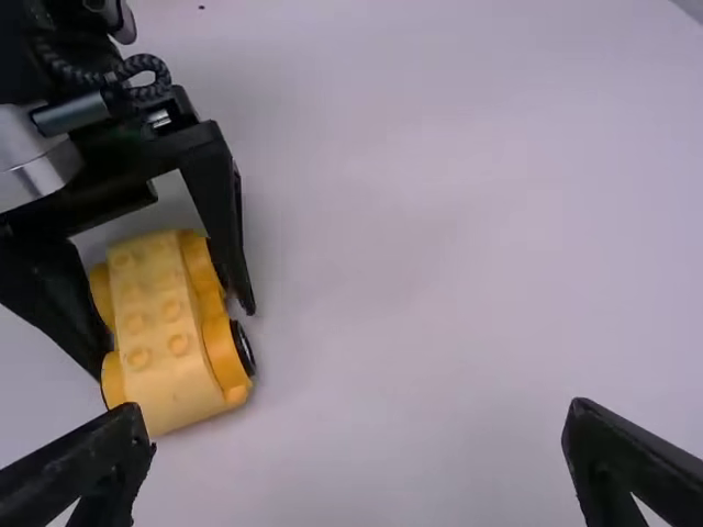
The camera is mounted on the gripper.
Tell me the distance from the viewpoint to the upright yellow car at (160,329). Answer in a sentence.
Answer: I'd say 17.5 cm.
Find the real distance, not the image one, between pixel (375,105) and the upright yellow car at (160,329). Tell me briefly.
Answer: Roughly 20.1 cm in a straight line.
When you look at this picture and think about how far things are from the camera, which would you say is nearer, pixel (58,158) or pixel (622,238)? Answer in a sentence.
Answer: Pixel (58,158) sits closer.
Please tell me whether pixel (394,178) or pixel (339,424) is farther from the camera. Answer in a sentence.
Answer: Pixel (394,178), it's more distant.
Distance of pixel (600,463) from the lens? Tell me briefly.
Answer: Around 8.1 cm.
From the camera, how far is pixel (375,105)? Tell me briefly.
Answer: Depth: 29.1 cm.
Where along the depth axis is pixel (492,202), counting from the camera? Tell me briefly.
Answer: Roughly 25.4 cm from the viewpoint.
